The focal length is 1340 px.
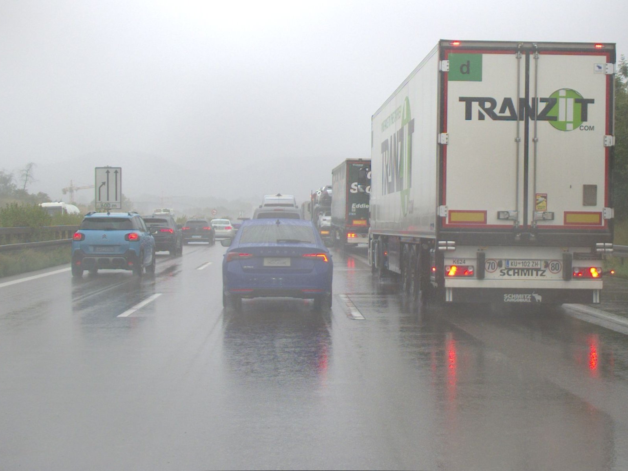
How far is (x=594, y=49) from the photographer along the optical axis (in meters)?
19.4

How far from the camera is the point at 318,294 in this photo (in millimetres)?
20445

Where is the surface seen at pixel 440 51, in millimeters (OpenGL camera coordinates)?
(1834, 2639, -19409)

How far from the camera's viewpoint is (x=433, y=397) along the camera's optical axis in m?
19.3

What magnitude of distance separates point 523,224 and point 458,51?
2.65m

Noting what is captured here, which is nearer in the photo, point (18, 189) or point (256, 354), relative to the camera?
point (256, 354)

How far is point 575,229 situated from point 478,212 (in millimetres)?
1437

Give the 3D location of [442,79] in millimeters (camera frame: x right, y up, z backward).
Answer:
(1843, 2233, -19327)

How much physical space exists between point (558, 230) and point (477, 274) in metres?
1.33

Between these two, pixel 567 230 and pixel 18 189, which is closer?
pixel 567 230

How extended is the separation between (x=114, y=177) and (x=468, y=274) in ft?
152

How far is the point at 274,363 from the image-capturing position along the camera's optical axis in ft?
67.0

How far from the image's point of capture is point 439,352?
63.6 feet

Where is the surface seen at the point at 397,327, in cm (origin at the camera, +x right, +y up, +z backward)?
(122, -132, -1951)

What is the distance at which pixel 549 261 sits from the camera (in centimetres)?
1949

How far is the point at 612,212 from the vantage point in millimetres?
19483

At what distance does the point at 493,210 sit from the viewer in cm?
1940

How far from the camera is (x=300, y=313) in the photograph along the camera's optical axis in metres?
20.4

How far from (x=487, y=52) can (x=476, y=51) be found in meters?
0.16

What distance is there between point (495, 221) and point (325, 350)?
3.30m
